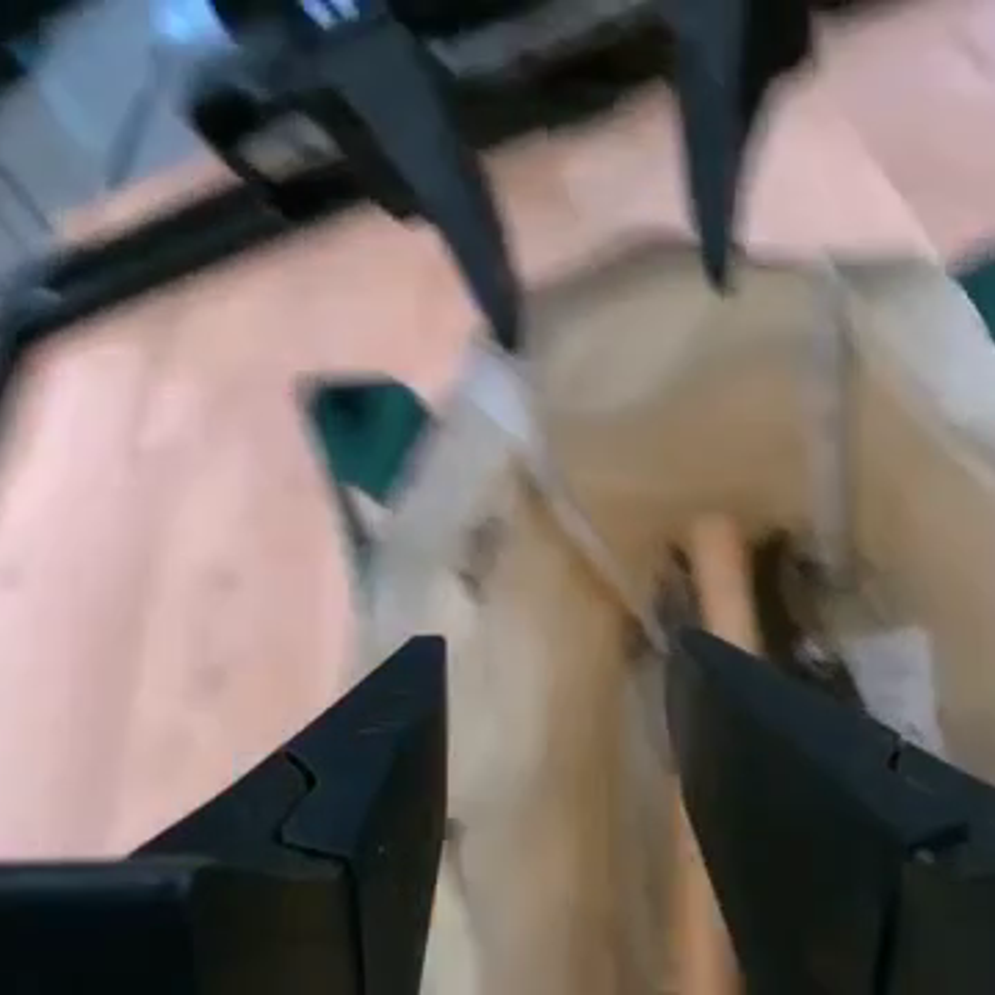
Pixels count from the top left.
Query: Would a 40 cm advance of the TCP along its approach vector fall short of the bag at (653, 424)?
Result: Nope
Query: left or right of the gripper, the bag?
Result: Right
